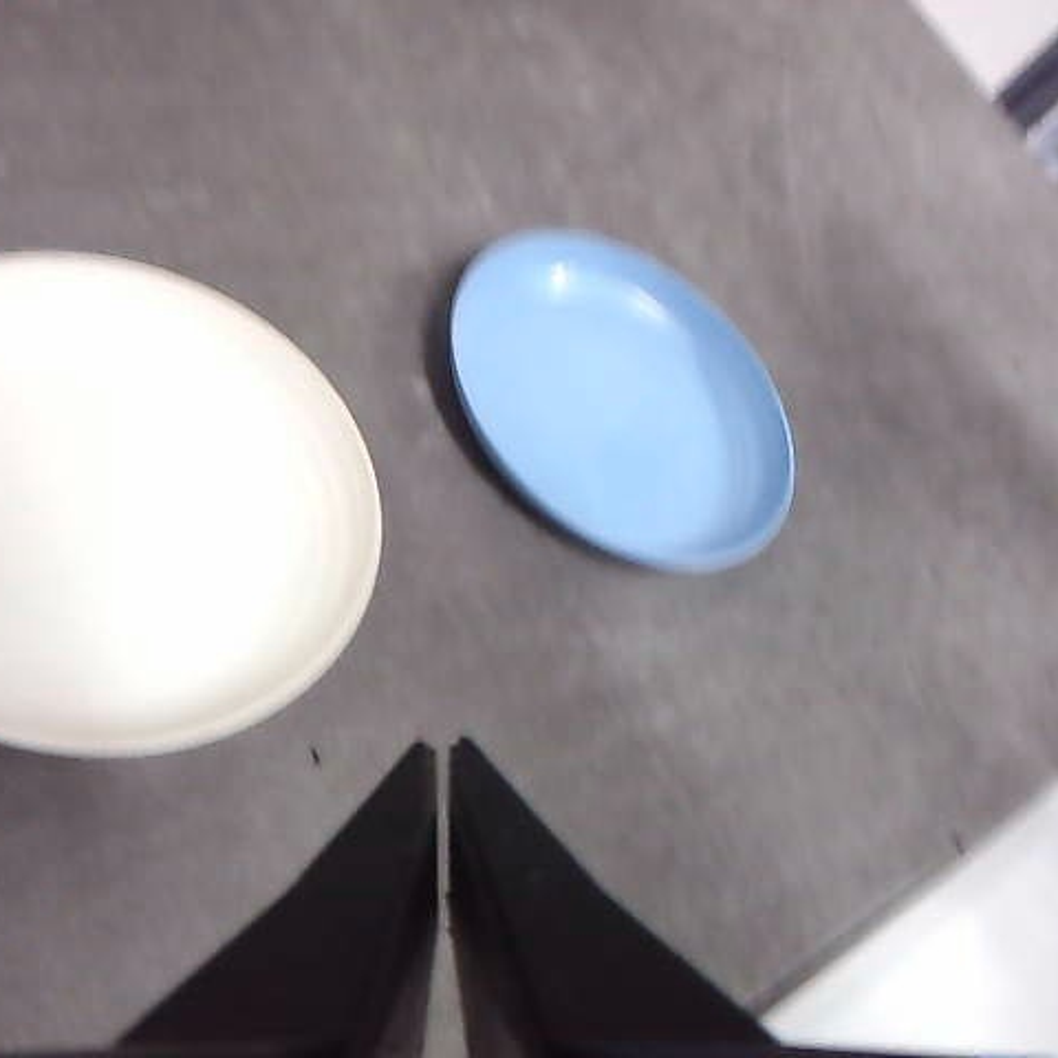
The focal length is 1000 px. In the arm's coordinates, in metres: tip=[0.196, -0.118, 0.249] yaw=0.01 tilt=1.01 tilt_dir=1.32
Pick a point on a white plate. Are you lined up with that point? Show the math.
White plate: pixel (78, 497)
Spot straight below the gripper: (155, 1037)
Gap right in the image ≈ -0.058 m
Gap up in the image ≈ 0.175 m
Image right, in the arm's axes = (cos(yaw), sin(yaw)) = (cos(0.01), sin(0.01)) = (1.000, 0.010)
Image up, in the arm's axes = (-sin(yaw), cos(yaw)) = (-0.010, 1.000)
Move = gap right × image right + gap up × image up = -0.058 × (1.000, 0.010) + 0.175 × (-0.010, 1.000) = (-0.060, 0.174) m
New position = tip + move = (0.196, -0.118) + (-0.060, 0.174) = (0.136, 0.056) m
Length of the move = √((-0.060)² + 0.174²) = 0.184 m
Lined up (within 0.02 m)? 0.184 ≥ 0.02, so no
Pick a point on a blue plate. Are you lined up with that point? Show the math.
Blue plate: pixel (616, 395)
Spot straight below the gripper: (155, 1037)
Gap right in the image ≈ 0.186 m
Gap up in the image ≈ 0.308 m
Image right, in the arm's axes = (cos(yaw), sin(yaw)) = (cos(0.01), sin(0.01)) = (1.000, 0.010)
Image up, in the arm's axes = (-sin(yaw), cos(yaw)) = (-0.010, 1.000)
Move = gap right × image right + gap up × image up = 0.186 × (1.000, 0.010) + 0.308 × (-0.010, 1.000) = (0.183, 0.310) m
New position = tip + move = (0.196, -0.118) + (0.183, 0.310) = (0.379, 0.192) m
Length of the move = √(0.183² + 0.310²) = 0.360 m
Lined up (within 0.02 m)? 0.360 ≥ 0.02, so no
